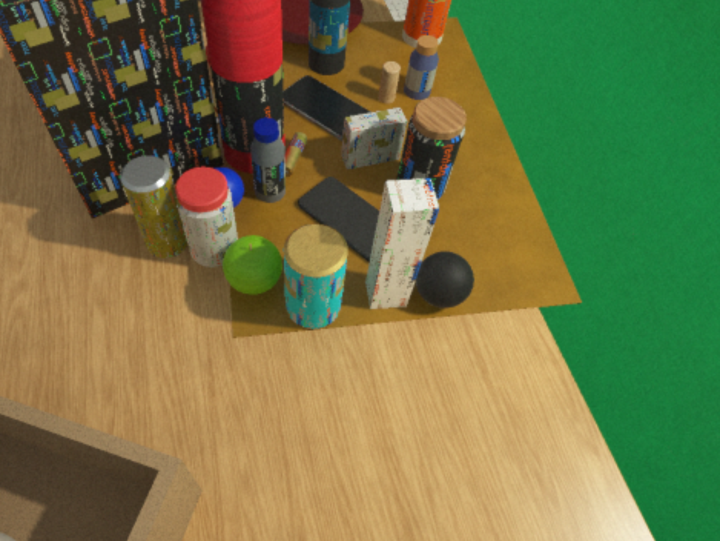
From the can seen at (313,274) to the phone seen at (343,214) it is 203 mm.
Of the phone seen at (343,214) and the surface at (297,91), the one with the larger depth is the surface at (297,91).
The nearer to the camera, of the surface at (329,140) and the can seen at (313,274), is the can seen at (313,274).
